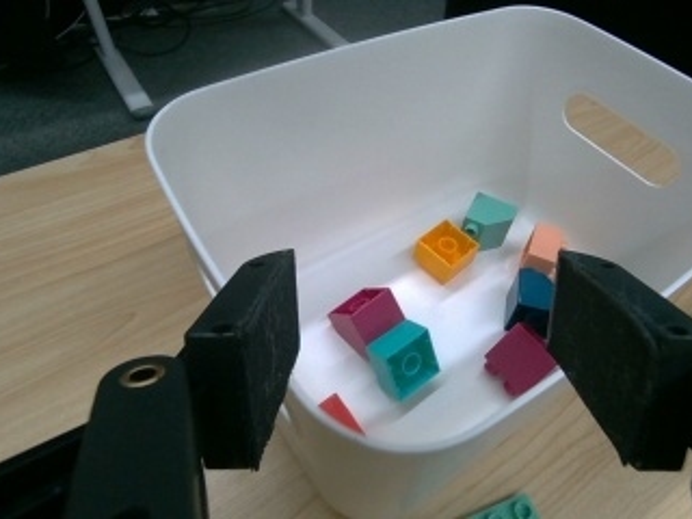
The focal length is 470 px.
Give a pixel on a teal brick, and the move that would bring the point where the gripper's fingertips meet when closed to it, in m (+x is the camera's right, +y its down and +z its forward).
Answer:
(403,360), offset (0.014, 0.047, 0.143)

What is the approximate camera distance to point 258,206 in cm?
26.8

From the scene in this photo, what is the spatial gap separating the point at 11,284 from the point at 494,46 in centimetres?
34.6

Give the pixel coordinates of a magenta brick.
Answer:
[368,318]

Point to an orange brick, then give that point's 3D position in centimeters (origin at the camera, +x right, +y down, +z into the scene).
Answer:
(444, 247), at (6.9, -0.8, 32.5)

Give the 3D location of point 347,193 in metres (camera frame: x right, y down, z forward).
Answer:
(0.001, -0.043, 0.307)

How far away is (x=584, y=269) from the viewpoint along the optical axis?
8.7 cm

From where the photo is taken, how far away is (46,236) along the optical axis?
1.127 ft

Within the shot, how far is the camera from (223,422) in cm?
7.4

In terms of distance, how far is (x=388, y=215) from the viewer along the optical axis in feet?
1.13

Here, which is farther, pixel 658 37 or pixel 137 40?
pixel 137 40

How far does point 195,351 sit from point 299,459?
0.18 meters

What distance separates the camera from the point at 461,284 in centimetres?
32.6

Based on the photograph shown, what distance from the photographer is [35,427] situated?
26.2cm

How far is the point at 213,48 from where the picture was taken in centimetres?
176.6

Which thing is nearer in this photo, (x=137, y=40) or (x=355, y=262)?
(x=355, y=262)

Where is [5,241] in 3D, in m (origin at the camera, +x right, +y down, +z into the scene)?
(-0.235, -0.013, 0.339)

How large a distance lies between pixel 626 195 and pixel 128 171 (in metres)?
0.37

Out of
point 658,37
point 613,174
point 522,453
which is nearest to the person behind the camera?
point 522,453

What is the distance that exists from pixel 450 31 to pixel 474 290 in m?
0.17
